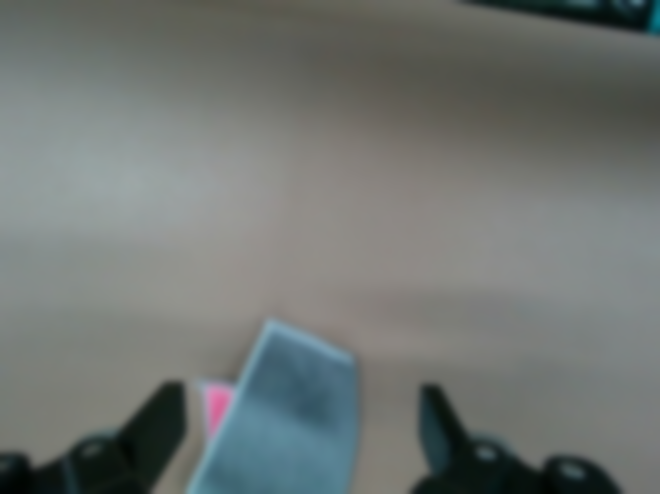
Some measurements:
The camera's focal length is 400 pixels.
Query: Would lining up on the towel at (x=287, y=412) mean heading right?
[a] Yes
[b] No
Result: [b] No
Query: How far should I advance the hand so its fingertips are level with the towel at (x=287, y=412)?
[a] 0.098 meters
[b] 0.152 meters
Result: [b] 0.152 meters
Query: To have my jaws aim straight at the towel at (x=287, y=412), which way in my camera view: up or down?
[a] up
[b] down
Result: [b] down
